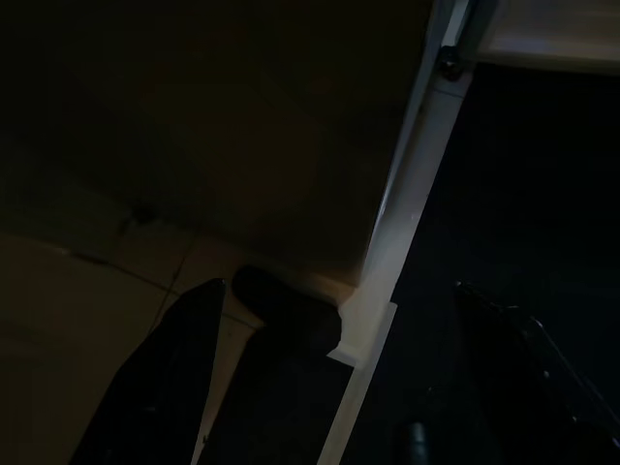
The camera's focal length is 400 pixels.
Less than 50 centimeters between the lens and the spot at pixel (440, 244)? no
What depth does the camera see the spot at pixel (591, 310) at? 58.5 centimeters
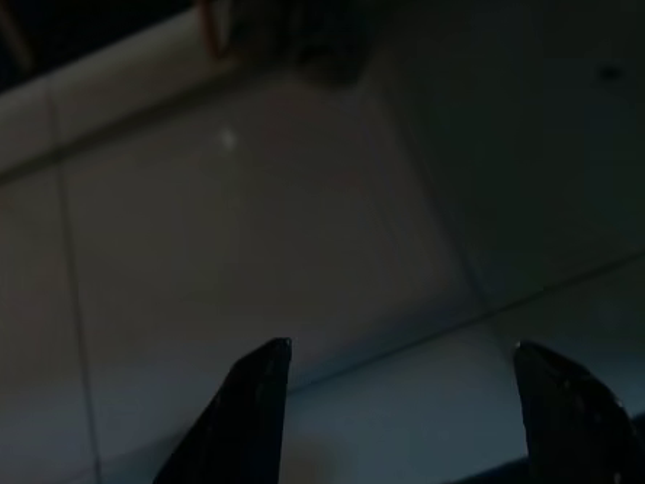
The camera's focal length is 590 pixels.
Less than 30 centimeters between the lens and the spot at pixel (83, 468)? no
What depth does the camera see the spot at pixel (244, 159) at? 88.7 centimeters
